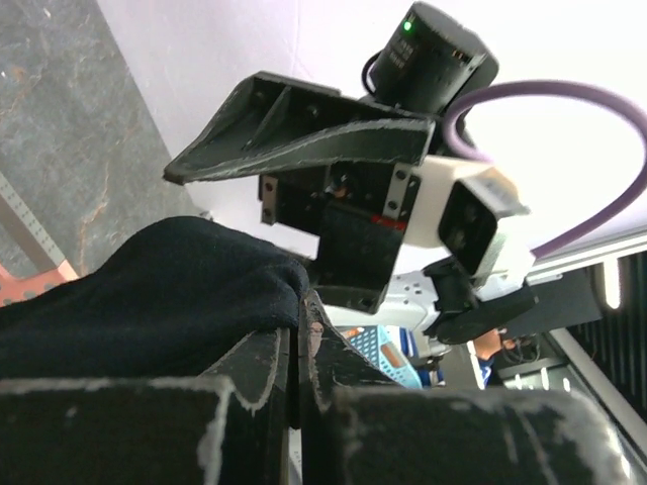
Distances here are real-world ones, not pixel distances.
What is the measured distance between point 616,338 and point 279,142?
4.62 meters

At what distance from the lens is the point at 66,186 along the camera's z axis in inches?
16.69

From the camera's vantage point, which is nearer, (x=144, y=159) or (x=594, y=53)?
(x=144, y=159)

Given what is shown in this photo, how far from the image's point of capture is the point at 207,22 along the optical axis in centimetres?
65.1

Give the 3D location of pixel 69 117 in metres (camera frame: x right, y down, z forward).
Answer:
(-0.278, -0.136, 0.461)

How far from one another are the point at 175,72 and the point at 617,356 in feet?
14.87

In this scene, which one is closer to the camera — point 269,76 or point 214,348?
point 214,348

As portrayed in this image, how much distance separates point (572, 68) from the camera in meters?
0.69

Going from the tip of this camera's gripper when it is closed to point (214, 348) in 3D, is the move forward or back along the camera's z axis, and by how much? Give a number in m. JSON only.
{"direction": "back", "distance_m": 0.034}

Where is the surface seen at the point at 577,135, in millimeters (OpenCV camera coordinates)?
(417, -176, 737)

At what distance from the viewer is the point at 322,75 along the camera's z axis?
691 millimetres

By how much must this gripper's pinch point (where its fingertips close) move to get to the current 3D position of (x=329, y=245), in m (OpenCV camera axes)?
(0.013, -0.017, 0.127)

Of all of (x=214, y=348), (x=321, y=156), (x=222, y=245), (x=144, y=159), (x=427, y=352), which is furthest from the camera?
(x=427, y=352)

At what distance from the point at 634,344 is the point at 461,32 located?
4.35 metres

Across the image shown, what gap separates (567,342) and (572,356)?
150 millimetres

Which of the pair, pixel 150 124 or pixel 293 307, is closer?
pixel 293 307

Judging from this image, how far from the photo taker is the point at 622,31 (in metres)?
0.67

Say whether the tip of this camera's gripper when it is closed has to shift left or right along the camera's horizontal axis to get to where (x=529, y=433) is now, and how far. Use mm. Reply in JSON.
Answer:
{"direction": "right", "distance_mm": 24}

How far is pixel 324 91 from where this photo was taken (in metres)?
0.23

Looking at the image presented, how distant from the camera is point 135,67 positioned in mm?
667

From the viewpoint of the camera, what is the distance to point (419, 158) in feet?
0.74

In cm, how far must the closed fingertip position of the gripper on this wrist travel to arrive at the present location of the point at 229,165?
8.0

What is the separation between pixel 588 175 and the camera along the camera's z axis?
2.529 feet

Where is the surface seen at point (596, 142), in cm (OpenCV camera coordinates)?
(45.2, -16.5, 74.3)

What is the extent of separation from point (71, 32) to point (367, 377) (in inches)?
23.96

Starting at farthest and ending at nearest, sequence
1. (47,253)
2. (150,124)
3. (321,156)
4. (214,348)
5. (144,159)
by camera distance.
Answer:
(150,124) > (144,159) > (47,253) > (321,156) > (214,348)

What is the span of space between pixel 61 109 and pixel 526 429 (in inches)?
21.14
